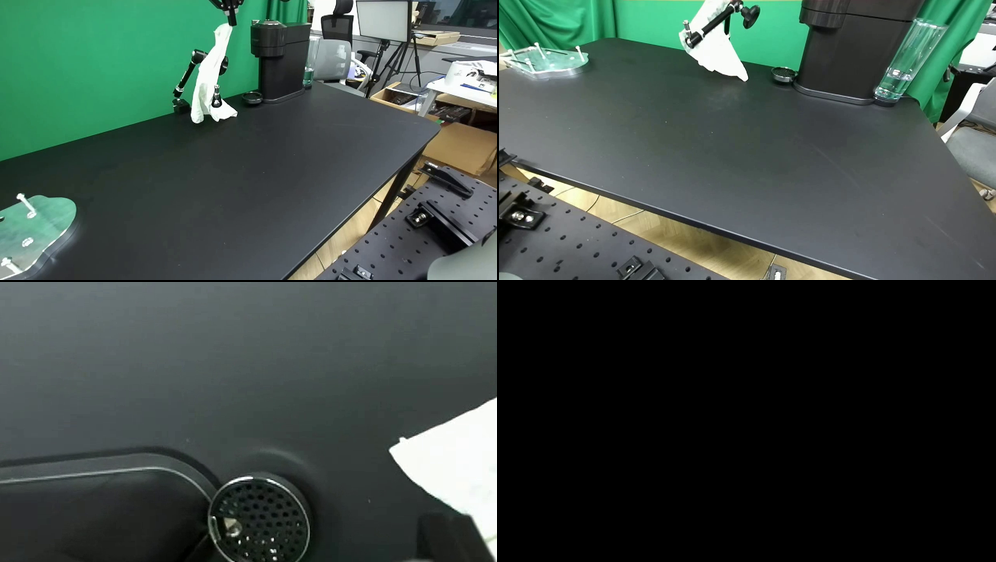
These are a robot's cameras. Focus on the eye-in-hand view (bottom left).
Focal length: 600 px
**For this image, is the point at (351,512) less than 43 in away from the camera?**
Yes.

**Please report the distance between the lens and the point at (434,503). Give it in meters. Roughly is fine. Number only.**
0.48

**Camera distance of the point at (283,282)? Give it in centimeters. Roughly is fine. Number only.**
48

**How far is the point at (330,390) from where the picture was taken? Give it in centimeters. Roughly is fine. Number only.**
49

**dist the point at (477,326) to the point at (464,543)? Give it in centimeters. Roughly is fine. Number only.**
34

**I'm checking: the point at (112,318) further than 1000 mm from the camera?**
No.

